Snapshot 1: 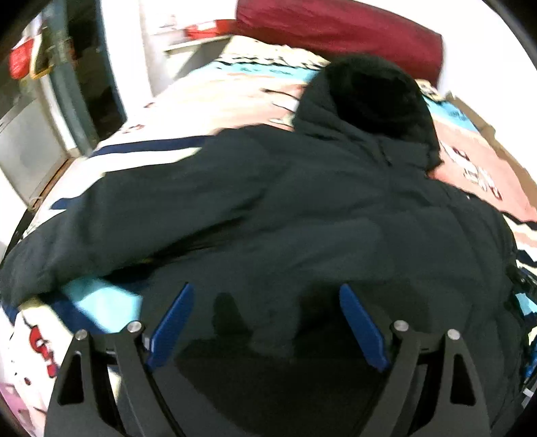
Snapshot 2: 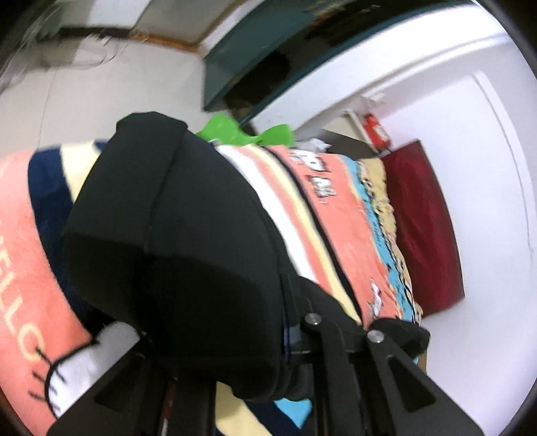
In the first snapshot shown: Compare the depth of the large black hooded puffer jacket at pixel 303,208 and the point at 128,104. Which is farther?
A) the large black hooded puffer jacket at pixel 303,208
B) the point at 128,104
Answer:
B)
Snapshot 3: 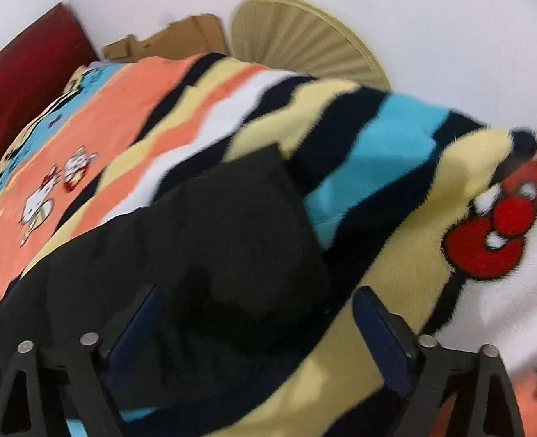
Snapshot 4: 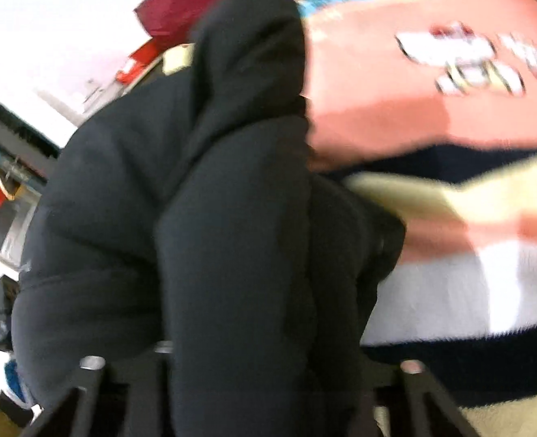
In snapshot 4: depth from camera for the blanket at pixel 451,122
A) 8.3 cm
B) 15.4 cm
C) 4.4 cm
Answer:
B)
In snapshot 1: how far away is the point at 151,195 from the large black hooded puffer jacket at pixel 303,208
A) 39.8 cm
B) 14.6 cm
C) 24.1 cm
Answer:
B)
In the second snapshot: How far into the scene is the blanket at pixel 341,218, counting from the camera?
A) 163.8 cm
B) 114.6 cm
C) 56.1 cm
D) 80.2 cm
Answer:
C)
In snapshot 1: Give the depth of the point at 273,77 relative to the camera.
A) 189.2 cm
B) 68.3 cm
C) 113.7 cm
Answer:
B)
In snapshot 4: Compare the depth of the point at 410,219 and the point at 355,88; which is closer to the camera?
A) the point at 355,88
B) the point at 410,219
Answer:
B)
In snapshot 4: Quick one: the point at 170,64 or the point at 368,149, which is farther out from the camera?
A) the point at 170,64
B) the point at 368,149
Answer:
A)
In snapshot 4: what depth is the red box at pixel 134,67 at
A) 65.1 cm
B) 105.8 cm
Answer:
B)
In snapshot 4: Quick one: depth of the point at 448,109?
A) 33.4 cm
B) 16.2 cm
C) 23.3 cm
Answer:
B)
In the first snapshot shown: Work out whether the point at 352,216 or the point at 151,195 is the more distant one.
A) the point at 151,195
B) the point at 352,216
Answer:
B)
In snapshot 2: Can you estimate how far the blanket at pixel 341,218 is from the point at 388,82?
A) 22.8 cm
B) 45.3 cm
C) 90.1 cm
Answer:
C)
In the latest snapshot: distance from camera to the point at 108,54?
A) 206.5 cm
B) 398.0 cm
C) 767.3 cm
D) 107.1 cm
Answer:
D)
